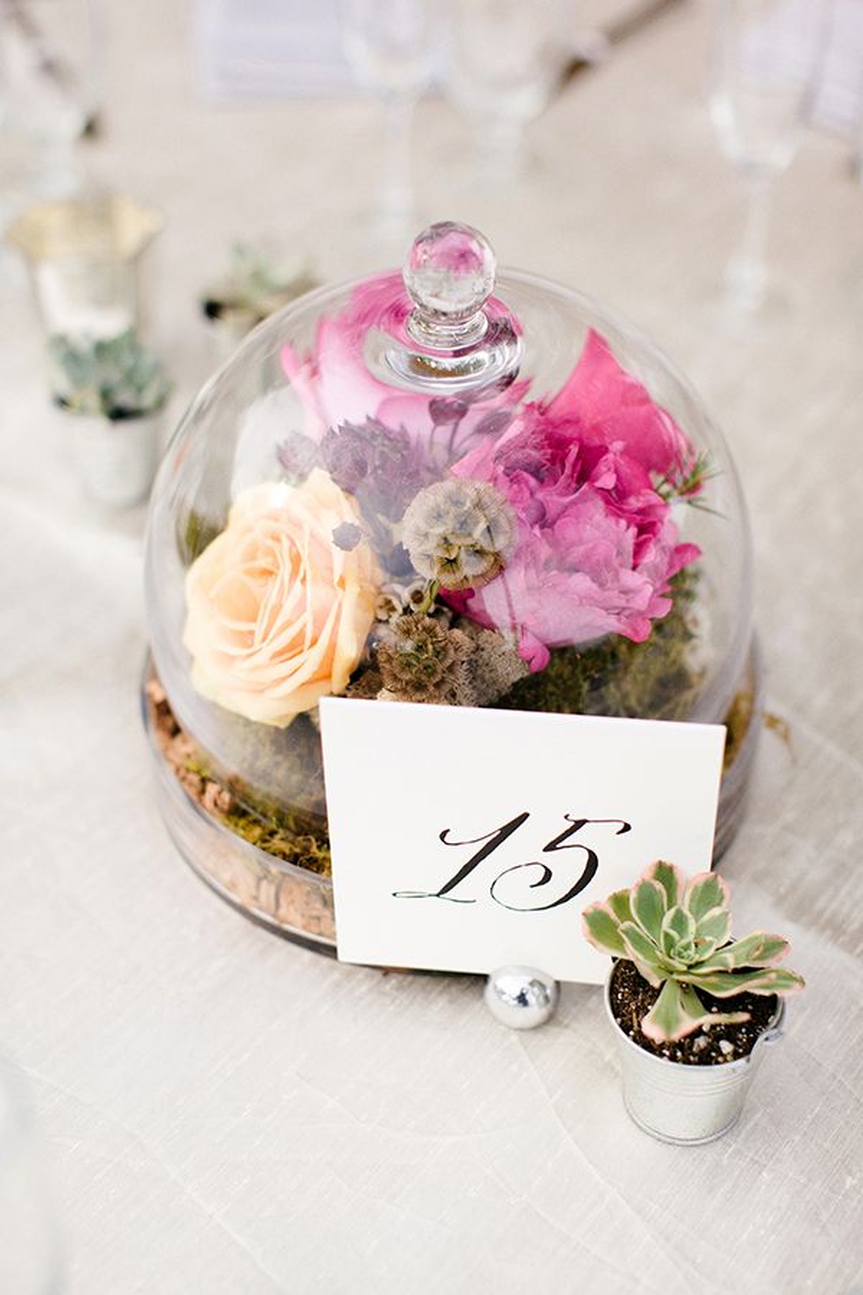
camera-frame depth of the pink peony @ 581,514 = 69.4 centimeters
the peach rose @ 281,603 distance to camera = 70.4 centimeters
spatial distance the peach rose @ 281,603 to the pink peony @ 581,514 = 9.9 centimeters
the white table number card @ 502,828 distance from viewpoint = 69.6 centimeters
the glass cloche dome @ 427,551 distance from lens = 68.5 centimeters
